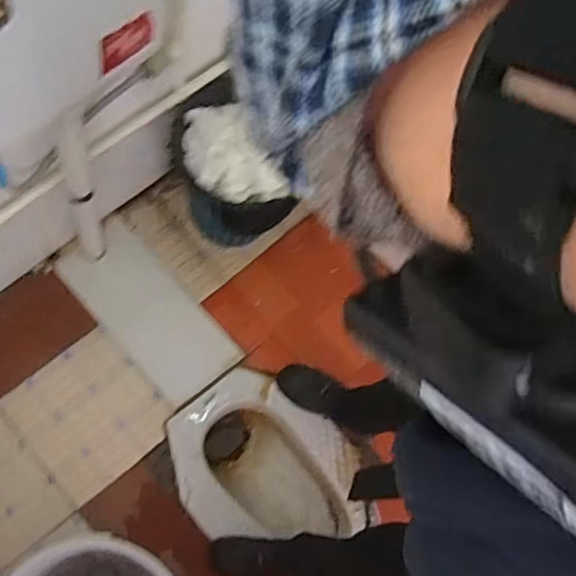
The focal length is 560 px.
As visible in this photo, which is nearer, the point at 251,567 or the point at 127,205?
the point at 251,567

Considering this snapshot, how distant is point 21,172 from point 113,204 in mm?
385

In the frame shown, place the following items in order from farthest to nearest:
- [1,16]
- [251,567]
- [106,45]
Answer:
[251,567] → [106,45] → [1,16]

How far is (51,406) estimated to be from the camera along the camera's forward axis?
108.3 cm

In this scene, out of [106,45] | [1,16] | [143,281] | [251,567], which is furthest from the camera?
[143,281]

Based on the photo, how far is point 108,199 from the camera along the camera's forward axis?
4.298 ft

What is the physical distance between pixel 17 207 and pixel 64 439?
1.525ft

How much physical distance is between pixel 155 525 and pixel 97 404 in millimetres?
1137

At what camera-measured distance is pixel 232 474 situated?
1248 millimetres

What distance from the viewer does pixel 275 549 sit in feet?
3.460

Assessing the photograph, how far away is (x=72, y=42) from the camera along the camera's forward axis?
75.6cm

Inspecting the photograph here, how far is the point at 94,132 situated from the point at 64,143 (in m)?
0.071

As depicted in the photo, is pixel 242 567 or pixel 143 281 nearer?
pixel 242 567

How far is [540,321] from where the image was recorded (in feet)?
0.329

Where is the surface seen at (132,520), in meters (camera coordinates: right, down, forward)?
(-0.600, 0.912, 2.037)

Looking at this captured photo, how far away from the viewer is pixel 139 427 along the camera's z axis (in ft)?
3.715

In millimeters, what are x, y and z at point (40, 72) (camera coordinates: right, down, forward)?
(-331, -285, 768)

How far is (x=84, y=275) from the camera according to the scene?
1247mm

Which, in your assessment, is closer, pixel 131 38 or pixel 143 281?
pixel 131 38

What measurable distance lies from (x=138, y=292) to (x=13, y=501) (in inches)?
21.22

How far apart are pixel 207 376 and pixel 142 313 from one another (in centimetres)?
21.1

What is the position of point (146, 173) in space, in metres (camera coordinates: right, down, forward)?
(-0.330, -0.259, 1.336)

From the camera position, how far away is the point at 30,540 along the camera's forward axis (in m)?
0.982
